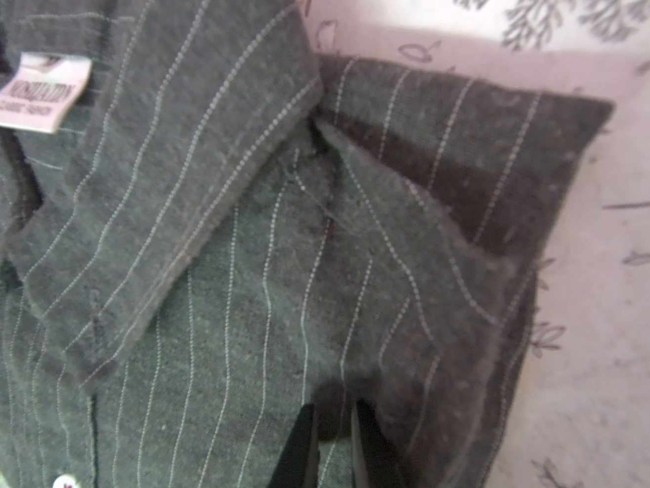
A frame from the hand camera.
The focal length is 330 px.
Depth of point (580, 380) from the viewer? about 2.8 inches
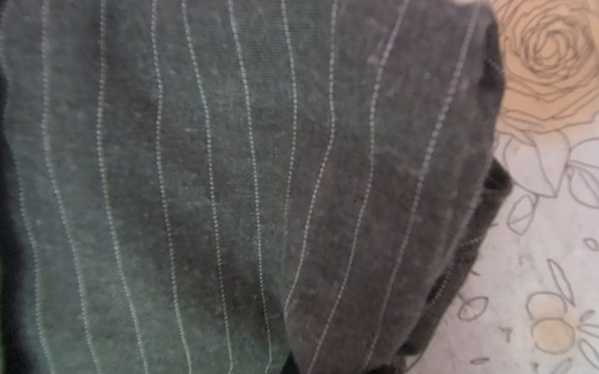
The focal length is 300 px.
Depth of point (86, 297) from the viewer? about 3.3 inches
